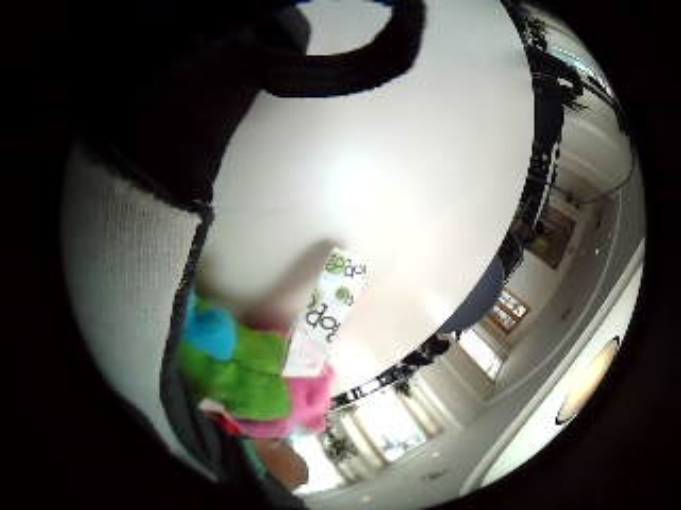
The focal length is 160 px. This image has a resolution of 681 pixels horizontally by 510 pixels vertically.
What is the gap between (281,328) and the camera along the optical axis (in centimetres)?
10.8

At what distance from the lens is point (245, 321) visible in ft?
0.325

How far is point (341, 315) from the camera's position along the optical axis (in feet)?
0.290
